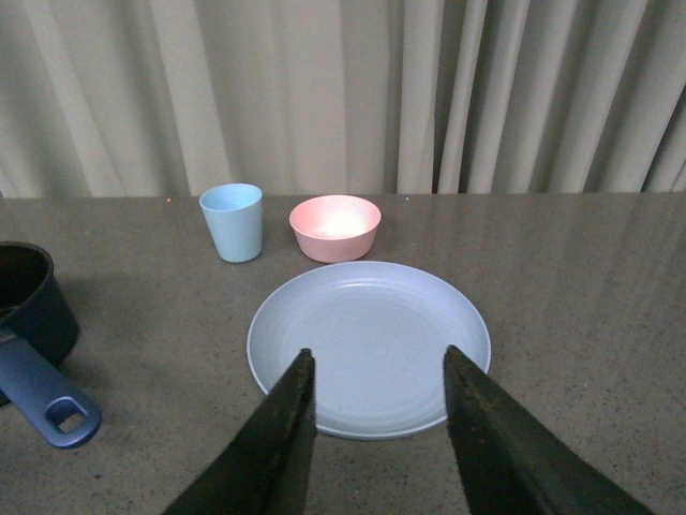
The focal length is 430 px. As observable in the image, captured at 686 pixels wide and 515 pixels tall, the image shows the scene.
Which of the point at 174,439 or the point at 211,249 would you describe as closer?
the point at 174,439

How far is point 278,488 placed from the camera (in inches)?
2.51

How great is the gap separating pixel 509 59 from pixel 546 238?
0.25 m

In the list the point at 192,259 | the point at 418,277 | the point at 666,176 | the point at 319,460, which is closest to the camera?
the point at 319,460

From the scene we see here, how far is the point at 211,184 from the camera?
707 mm

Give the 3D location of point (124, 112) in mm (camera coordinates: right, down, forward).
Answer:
(-330, -227, 639)

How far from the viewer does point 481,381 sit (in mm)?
84

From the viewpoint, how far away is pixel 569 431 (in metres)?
0.34

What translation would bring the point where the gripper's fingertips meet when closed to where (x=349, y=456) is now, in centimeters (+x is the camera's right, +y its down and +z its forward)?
(-0.3, 12.5, 22.3)

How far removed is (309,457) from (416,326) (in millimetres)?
349

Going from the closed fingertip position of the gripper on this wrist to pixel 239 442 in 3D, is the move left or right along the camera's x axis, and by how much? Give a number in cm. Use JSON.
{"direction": "left", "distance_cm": 2.5}

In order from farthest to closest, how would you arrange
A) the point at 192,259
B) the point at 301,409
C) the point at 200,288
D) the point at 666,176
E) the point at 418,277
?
the point at 666,176 > the point at 192,259 > the point at 200,288 > the point at 418,277 > the point at 301,409

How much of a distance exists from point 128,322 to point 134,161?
0.34m

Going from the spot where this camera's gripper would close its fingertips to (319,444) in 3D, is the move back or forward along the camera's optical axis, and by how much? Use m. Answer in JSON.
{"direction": "forward", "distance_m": 0.232}

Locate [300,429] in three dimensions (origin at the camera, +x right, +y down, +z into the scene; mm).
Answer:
(-8, 31, 78)

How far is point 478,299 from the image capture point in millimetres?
478

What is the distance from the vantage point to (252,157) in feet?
2.33

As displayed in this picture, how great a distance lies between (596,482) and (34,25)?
2.511 feet

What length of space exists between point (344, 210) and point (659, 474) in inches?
17.15

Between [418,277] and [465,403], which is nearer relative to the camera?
[465,403]

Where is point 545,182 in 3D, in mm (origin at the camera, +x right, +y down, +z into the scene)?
(353, -139, 743)

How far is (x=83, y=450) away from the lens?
13.11 inches

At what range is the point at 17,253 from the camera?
0.44 metres

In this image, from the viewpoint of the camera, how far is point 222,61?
61.0 cm

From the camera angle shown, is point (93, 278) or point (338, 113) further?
point (338, 113)

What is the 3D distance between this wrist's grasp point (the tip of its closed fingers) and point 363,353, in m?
0.31

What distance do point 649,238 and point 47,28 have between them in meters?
0.87
